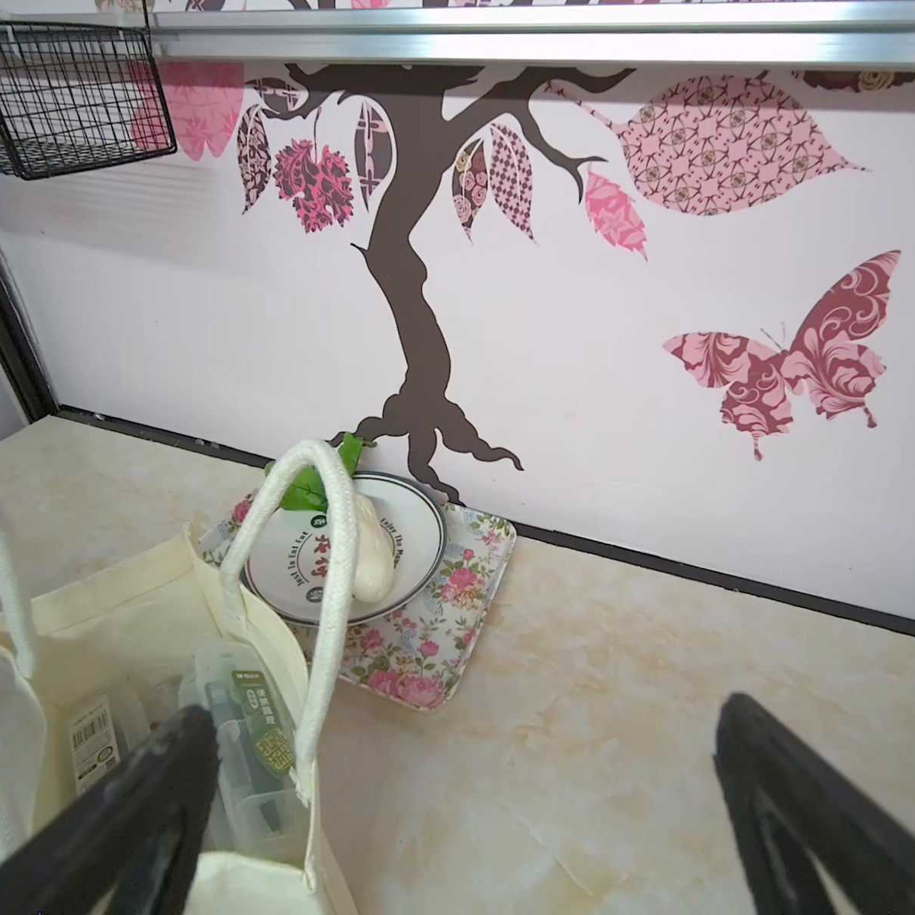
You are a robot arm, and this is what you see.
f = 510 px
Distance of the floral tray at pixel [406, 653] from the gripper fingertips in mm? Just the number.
367
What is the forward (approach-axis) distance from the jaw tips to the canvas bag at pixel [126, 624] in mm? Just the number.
190
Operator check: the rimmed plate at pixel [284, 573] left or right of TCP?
left
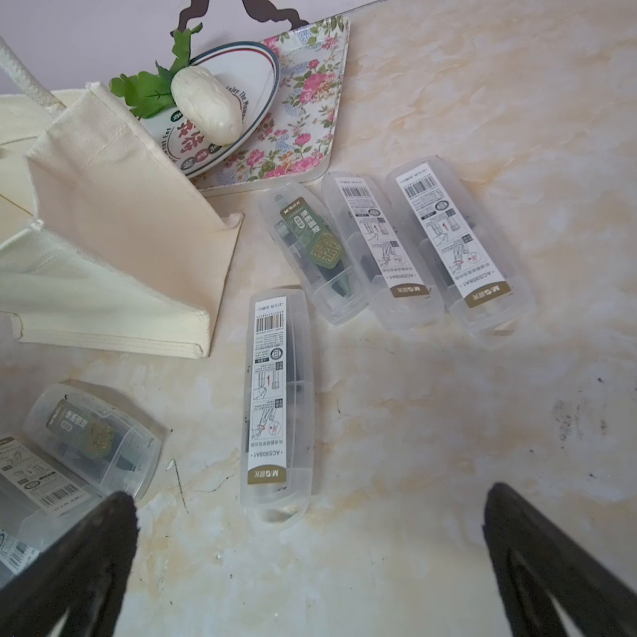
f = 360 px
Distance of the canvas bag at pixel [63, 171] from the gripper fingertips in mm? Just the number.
215
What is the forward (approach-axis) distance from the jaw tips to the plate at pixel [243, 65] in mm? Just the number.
411
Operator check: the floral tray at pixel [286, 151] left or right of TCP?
left
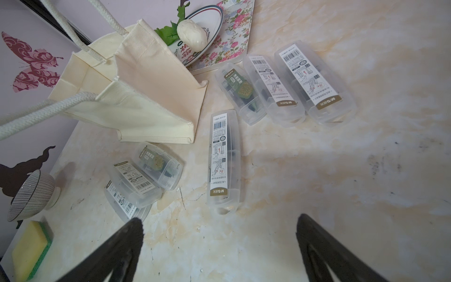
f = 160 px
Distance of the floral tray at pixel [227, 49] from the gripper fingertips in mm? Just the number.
322
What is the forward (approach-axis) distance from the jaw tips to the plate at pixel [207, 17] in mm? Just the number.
416
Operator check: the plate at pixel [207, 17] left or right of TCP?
left
